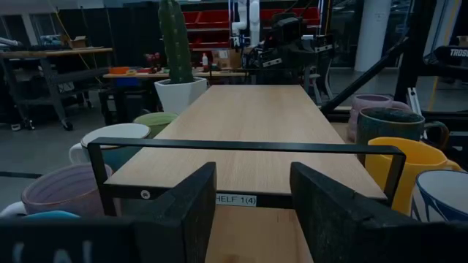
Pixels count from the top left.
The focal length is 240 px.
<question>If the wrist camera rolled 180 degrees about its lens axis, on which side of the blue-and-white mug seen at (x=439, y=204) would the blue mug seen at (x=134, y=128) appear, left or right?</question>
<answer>right</answer>
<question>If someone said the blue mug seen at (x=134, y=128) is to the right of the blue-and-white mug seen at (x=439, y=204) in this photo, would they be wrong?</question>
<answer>yes</answer>
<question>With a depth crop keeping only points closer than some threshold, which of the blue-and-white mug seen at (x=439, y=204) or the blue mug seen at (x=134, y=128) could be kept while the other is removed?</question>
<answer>the blue-and-white mug</answer>
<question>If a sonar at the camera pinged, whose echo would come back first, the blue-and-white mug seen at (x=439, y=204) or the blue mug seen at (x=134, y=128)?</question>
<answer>the blue-and-white mug</answer>
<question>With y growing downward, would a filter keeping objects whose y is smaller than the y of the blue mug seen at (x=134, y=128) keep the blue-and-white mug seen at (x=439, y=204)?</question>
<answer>no</answer>
